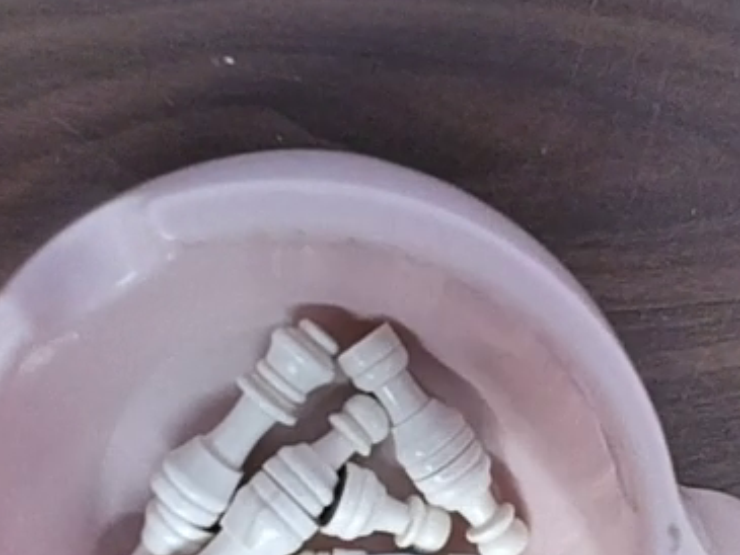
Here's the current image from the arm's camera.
Query: Let me know the depth of point (3, 238).
A: 267 mm
B: 479 mm
C: 149 mm
D: 857 mm
Result: C
Query: How far back from the lens is point (515, 424)?
A: 40 mm
B: 135 mm
C: 60 mm
D: 90 mm
Result: B
Query: For my depth test, please say which of point (189, 383) and point (9, 381) is the farther object.
A: point (189, 383)
B: point (9, 381)
Result: A
Query: Is the distance from the camera to point (197, 375) greater than the distance to point (560, 426)?
A: Yes
B: No
Result: A
Query: Please tell me the depth of point (463, 203) as seen from the camera.
A: 113 mm
B: 193 mm
C: 328 mm
Result: A
